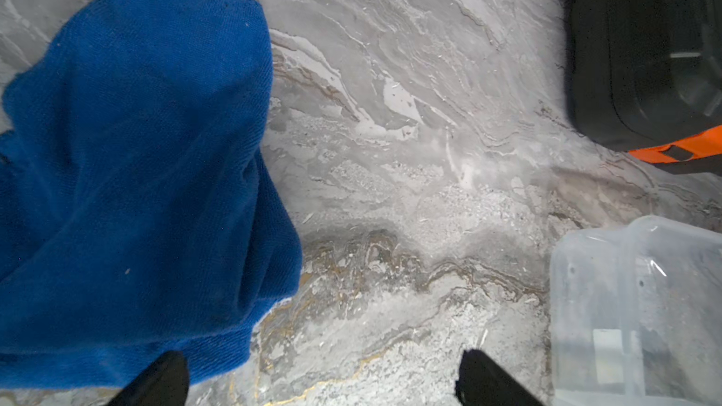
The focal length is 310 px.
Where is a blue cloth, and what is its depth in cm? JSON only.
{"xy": [91, 242], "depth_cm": 13.8}
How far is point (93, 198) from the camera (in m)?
0.142
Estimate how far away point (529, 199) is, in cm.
23.5
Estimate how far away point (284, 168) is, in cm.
18.3
